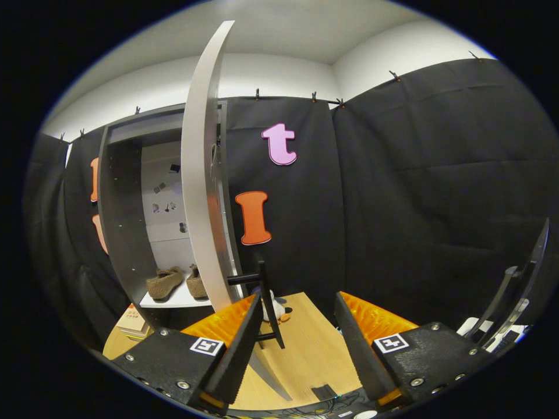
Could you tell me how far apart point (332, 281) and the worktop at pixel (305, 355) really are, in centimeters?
around 72.1 centimeters

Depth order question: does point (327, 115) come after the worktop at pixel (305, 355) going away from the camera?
yes

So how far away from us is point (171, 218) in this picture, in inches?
around 26.0 inches

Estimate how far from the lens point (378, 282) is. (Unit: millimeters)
around 918 millimeters

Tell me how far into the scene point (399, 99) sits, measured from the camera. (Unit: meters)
around 0.642 meters

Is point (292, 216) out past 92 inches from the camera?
no

